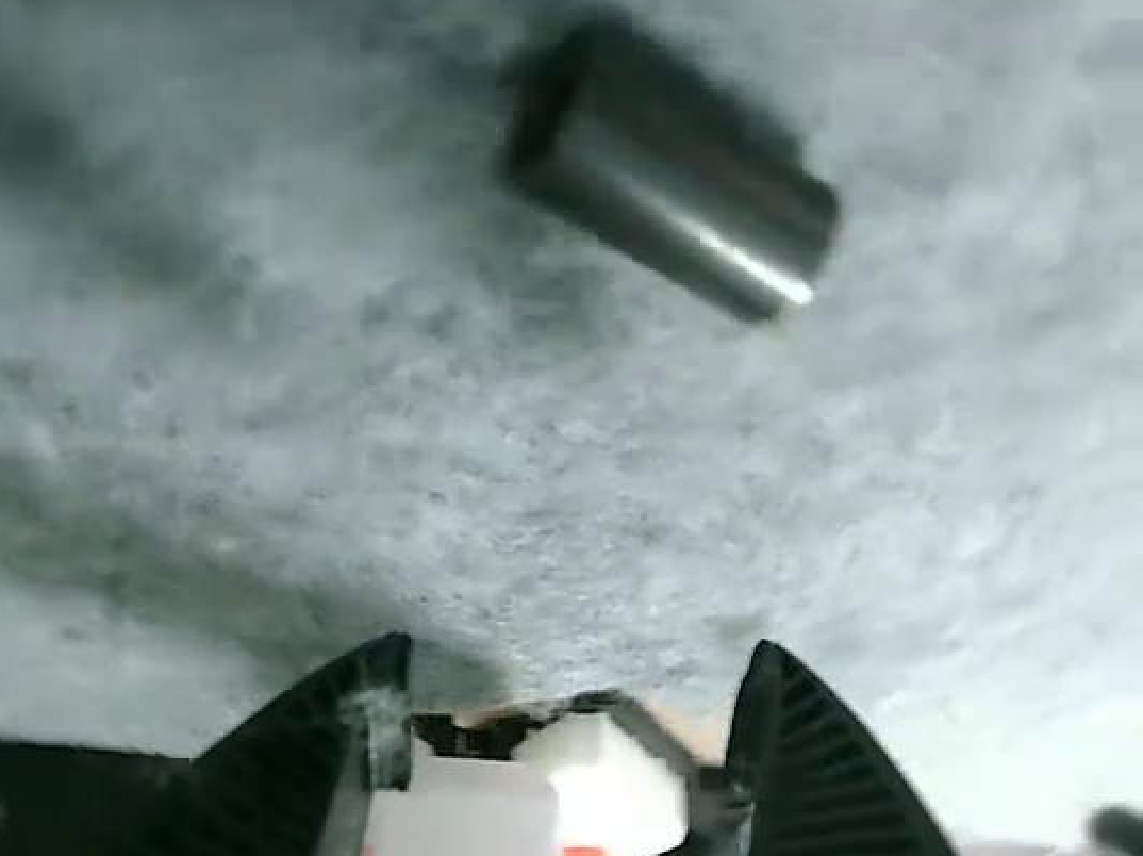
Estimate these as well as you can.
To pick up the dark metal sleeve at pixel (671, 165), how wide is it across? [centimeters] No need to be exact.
~2 cm
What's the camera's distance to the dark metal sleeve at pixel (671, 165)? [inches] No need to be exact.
~4 in
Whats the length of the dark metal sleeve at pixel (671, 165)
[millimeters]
~38 mm
